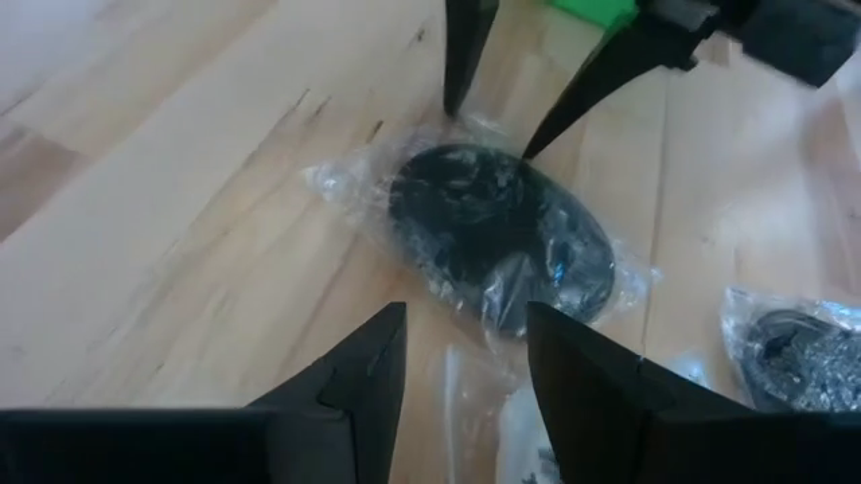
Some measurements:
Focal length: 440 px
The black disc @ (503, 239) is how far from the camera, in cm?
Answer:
The depth is 17.6cm.
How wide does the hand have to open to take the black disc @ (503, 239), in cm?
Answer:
I'd put it at 9.9cm.
